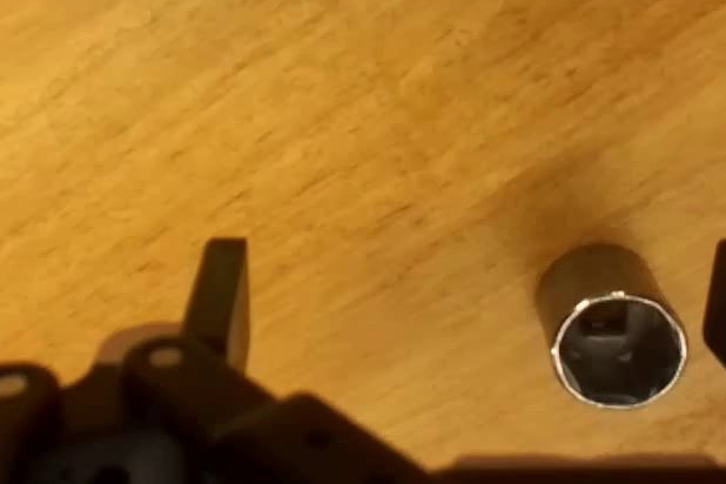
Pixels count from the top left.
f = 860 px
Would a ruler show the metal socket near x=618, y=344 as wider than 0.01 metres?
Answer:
Yes.
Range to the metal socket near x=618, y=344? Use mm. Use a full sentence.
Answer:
Seen from the camera, the metal socket near x=618, y=344 lies at a depth of 182 millimetres.
